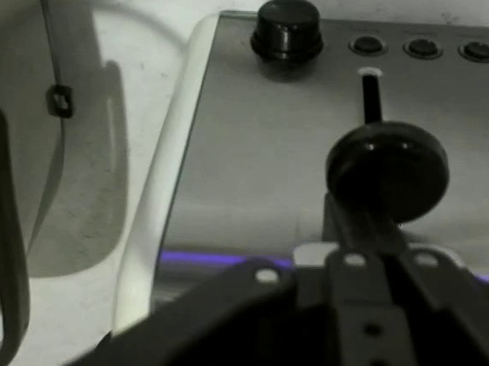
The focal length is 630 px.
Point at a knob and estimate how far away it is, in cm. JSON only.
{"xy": [287, 31], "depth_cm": 24.4}
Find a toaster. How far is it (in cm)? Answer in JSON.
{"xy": [275, 138], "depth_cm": 21.7}
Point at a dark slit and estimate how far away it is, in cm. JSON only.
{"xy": [371, 99], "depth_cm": 23.4}
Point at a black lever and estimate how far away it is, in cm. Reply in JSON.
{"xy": [391, 155], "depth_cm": 16.1}
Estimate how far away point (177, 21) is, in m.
0.315
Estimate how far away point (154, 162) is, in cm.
21.2
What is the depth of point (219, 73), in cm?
24.5
